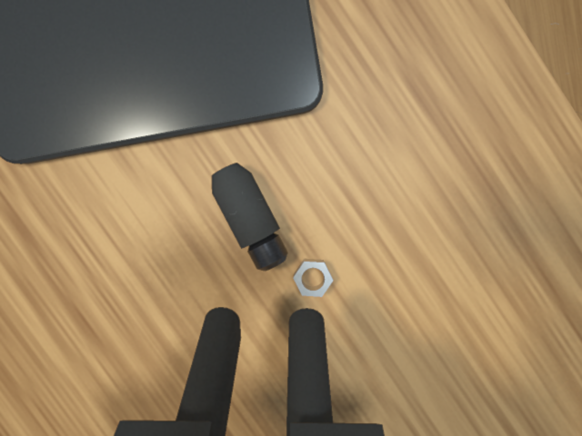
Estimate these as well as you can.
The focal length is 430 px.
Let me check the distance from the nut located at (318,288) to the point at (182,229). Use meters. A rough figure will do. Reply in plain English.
The distance of the nut located at (318,288) from the point at (182,229) is about 0.07 metres.
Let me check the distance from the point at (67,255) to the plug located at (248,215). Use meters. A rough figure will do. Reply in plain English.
The distance of the point at (67,255) from the plug located at (248,215) is about 0.10 metres.
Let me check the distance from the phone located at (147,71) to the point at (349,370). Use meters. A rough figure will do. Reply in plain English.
The distance of the phone located at (147,71) from the point at (349,370) is about 0.17 metres.
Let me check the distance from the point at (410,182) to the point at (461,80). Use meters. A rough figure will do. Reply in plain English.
The distance of the point at (410,182) from the point at (461,80) is about 0.05 metres.
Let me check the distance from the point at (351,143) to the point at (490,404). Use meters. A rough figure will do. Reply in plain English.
The distance of the point at (351,143) from the point at (490,404) is about 0.14 metres.
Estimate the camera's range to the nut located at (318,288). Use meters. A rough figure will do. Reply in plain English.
Relative to the camera, the nut located at (318,288) sits at a depth of 0.20 metres.
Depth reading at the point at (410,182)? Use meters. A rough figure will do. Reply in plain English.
The image puts the point at (410,182) at a depth of 0.20 metres.
